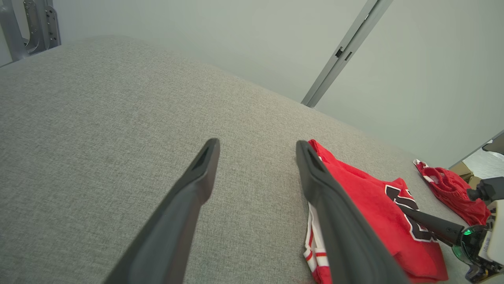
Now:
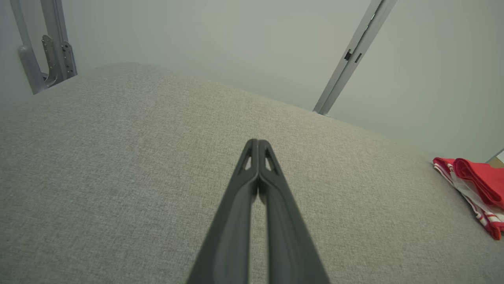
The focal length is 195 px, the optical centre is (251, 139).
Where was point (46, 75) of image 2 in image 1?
[27, 40]
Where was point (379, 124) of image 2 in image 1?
[361, 121]
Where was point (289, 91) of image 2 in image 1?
[280, 81]
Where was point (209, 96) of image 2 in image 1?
[203, 78]
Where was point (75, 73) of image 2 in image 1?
[59, 41]
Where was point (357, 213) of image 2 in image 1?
hidden
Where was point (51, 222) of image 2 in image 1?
[48, 184]
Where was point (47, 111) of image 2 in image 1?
[39, 77]
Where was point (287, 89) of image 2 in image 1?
[278, 80]
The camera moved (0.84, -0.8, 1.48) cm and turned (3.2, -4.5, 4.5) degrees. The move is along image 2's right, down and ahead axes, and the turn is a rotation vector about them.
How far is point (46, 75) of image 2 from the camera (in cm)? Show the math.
Match in image 1: (27, 40)
Lens distortion: too large to triangulate
Depth ~ 65.3 cm
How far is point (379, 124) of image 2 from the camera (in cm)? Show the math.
Match in image 1: (361, 121)
Lens distortion: small
Corrected for the turn = (361, 121) rotated by (-3.2, 4.5, -4.5) degrees = (380, 122)
Parallax in y = 122 - 124 = -2 px, too small to triangulate
Depth ~ 79.8 cm
